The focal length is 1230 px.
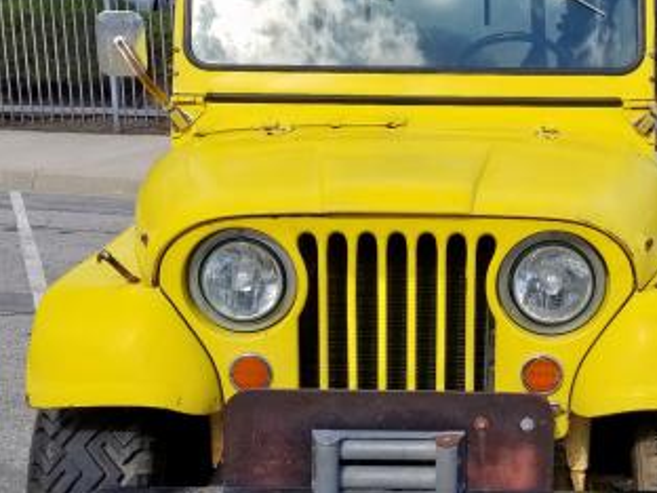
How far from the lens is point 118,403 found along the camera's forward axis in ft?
9.67

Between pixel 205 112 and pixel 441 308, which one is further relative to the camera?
pixel 205 112

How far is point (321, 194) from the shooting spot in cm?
290

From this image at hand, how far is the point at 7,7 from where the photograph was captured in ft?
51.3

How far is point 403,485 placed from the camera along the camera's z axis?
2.75 metres

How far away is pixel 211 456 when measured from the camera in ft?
10.8

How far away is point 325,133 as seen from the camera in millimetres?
3764

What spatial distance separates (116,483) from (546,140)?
1653 millimetres

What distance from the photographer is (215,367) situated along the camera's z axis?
3.02 m

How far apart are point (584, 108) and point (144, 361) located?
1.83 m

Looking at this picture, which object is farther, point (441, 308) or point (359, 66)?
point (359, 66)

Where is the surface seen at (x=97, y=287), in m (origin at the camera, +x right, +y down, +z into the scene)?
(-0.57, 0.10, 3.10)

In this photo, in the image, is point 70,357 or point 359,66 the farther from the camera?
point 359,66

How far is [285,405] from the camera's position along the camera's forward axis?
2.81m

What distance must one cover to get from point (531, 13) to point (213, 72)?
1.08 meters

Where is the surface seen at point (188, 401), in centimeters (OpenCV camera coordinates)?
(-33, 37, 297)

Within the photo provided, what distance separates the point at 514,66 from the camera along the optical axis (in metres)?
4.05

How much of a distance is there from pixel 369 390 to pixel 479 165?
0.68 meters

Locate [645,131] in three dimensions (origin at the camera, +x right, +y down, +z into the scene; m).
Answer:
(1.06, -0.38, 4.02)

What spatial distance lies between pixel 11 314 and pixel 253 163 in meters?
4.31

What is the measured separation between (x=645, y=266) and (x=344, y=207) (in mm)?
751
